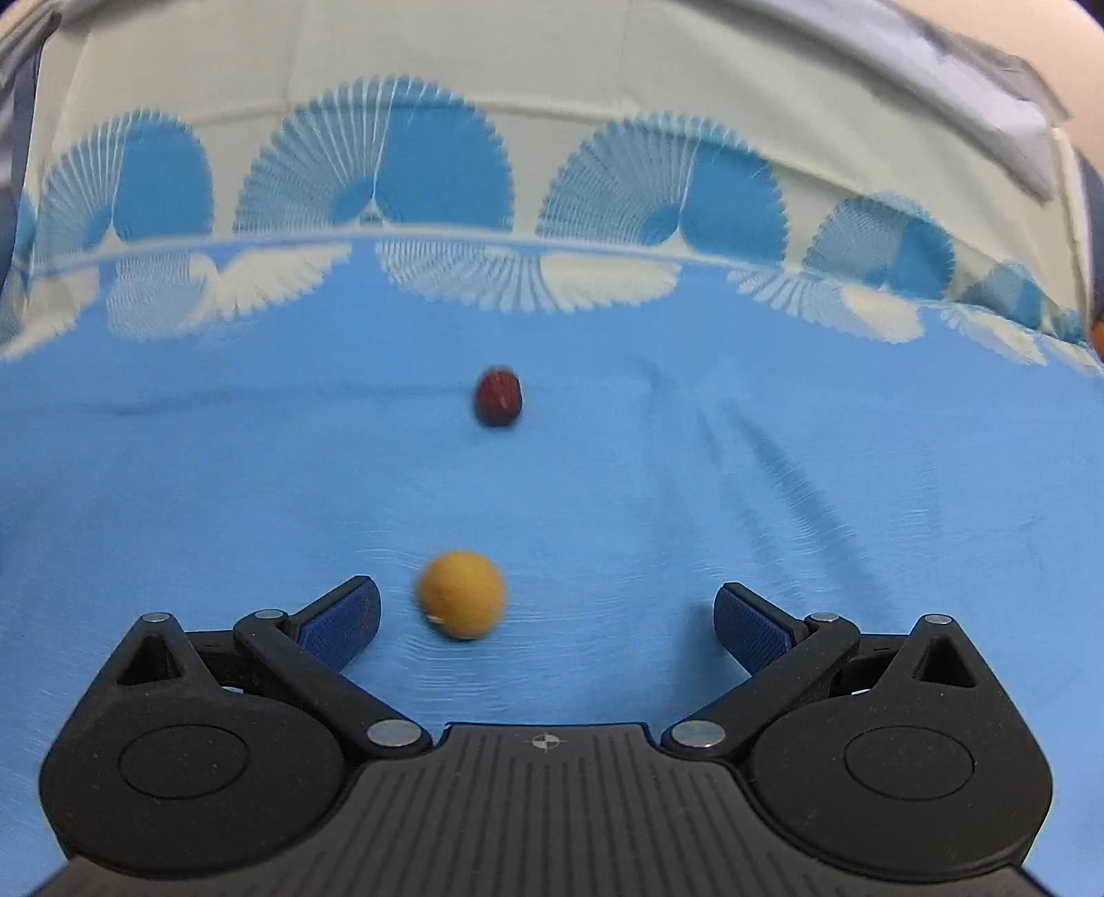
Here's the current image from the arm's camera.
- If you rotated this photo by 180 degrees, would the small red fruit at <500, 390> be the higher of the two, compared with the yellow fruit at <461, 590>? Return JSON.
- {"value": "no"}
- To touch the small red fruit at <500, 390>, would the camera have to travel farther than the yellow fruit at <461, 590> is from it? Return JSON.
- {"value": "yes"}
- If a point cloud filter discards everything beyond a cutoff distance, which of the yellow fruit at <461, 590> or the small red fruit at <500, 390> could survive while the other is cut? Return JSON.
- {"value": "the yellow fruit"}
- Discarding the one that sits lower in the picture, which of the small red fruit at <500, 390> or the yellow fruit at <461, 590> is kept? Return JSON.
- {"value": "the small red fruit"}
